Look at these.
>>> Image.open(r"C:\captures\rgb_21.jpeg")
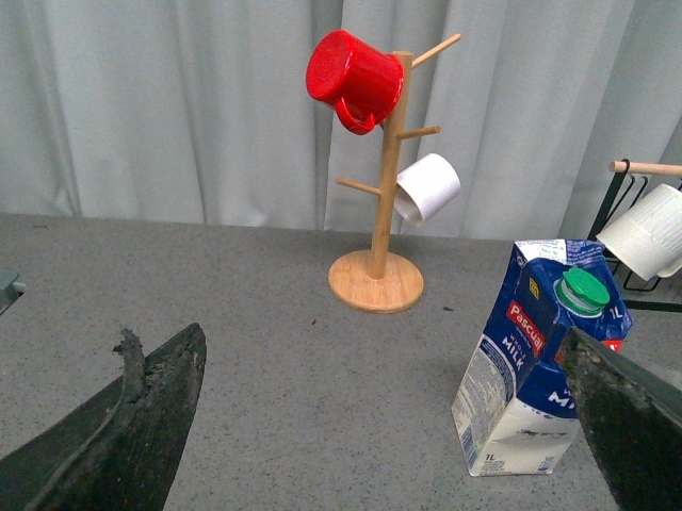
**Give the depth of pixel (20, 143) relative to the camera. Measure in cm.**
The camera is 62.5 cm from pixel (20, 143).

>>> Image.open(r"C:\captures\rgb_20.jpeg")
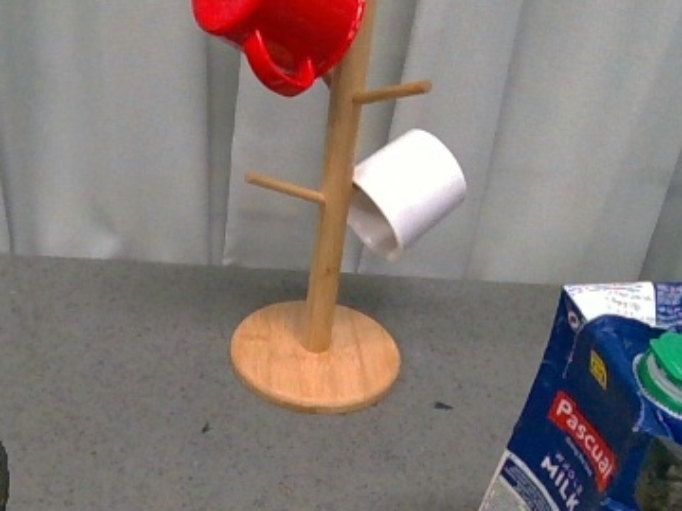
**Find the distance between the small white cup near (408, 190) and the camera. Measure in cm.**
Depth: 51.2 cm.

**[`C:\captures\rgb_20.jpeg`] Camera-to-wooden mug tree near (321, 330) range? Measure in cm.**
Maybe 56.1 cm.

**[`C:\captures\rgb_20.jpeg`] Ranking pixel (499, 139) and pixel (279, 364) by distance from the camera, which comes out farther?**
The farther one is pixel (499, 139).

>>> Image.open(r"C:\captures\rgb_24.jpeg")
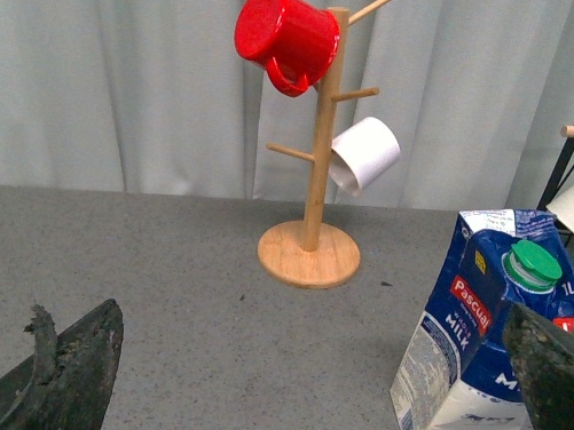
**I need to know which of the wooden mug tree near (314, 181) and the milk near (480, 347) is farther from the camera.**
Looks like the wooden mug tree.

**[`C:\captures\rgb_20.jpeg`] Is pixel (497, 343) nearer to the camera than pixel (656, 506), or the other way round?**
The closer one is pixel (656, 506).

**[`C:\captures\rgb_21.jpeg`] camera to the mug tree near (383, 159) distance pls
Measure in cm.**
Maybe 47.5 cm.

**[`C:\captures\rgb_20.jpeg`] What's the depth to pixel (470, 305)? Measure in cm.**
Estimated at 68.1 cm.

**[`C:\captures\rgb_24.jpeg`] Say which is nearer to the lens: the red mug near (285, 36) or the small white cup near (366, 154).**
The red mug sits closer.

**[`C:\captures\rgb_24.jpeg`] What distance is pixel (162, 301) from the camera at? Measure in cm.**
49.0 cm from the camera.

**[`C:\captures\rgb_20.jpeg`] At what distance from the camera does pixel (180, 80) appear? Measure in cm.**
60.4 cm from the camera.

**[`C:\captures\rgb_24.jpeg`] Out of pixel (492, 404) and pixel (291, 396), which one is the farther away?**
Pixel (291, 396) is farther.

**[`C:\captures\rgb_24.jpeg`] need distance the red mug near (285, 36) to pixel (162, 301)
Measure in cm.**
29.7 cm

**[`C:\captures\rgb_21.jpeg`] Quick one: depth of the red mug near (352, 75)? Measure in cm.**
Looks like 37.4 cm.

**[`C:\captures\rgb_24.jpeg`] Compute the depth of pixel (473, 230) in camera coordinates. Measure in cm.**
About 28.9 cm.

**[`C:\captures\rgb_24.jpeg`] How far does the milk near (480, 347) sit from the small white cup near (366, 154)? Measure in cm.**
My estimate is 26.7 cm.

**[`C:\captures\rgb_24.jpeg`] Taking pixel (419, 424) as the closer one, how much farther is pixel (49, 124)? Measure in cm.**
Roughly 28.0 cm.

